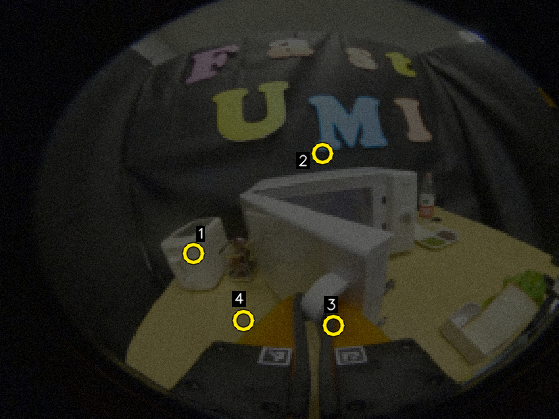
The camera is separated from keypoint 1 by 436 millimetres.
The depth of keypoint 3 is 87 millimetres.
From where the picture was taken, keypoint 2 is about 765 millimetres away.
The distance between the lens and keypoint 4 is 342 millimetres.
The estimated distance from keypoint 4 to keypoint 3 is 343 millimetres.
